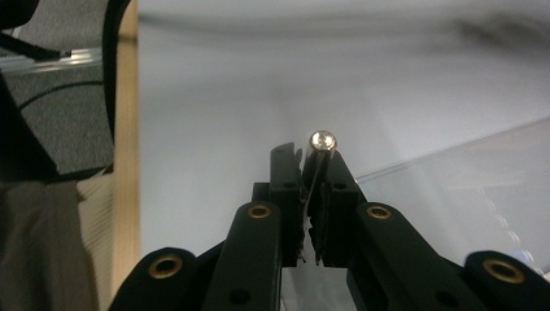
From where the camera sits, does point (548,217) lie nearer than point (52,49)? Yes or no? yes
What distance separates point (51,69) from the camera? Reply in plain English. Roughly 106.1 cm.
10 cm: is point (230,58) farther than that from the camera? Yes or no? yes
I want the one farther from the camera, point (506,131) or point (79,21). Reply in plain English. Point (79,21) is farther.
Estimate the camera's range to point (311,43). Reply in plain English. That's 18.8 cm.
